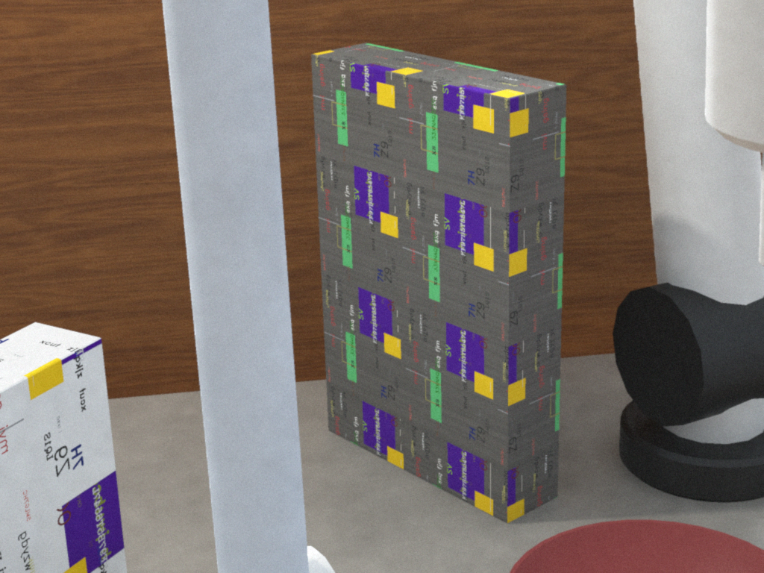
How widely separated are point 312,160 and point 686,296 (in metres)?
0.388

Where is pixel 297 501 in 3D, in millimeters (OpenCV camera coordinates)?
(-40, 100, 654)

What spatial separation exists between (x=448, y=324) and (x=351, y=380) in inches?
5.39

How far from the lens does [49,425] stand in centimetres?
83.8

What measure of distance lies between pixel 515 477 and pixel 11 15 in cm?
56.1

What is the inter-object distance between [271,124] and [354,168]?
17.07 inches

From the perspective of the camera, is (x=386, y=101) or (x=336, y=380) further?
(x=336, y=380)

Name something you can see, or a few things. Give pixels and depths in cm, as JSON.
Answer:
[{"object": "box", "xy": [443, 268], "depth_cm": 98.0}]

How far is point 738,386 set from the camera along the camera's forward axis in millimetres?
998

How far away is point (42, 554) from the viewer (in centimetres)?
85.1

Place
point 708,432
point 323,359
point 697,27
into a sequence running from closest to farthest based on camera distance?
1. point 697,27
2. point 708,432
3. point 323,359

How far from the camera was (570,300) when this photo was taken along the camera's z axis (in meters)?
1.328

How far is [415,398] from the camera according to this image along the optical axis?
1.044m

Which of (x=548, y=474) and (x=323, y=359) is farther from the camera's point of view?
(x=323, y=359)

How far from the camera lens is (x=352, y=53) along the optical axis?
1.027m

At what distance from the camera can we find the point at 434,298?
99.6 centimetres

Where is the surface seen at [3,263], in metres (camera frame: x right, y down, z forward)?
(-0.332, -0.020, 1.230)

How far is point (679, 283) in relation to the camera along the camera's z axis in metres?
1.009
